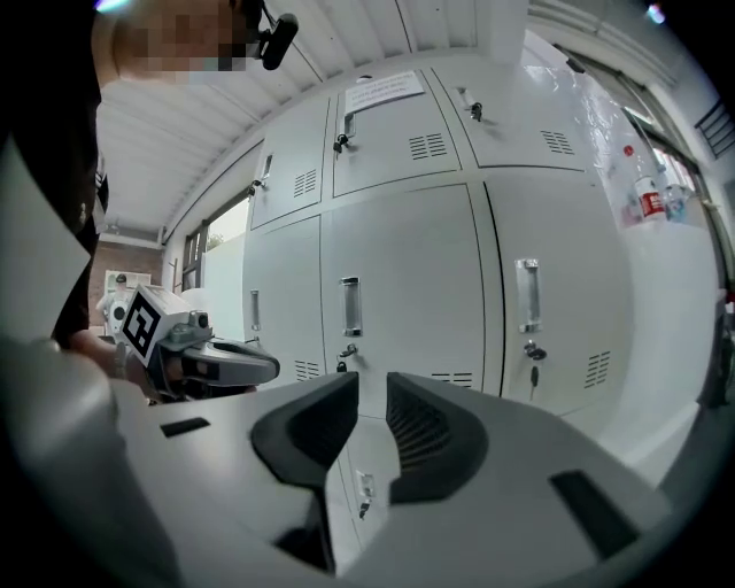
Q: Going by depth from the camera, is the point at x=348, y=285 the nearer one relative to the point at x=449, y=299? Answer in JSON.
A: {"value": false}
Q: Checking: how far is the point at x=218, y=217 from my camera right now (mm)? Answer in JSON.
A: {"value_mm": 2116}
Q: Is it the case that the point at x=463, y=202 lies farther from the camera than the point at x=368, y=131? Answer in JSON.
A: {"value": false}
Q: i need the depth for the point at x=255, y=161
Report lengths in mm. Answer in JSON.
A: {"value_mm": 1423}
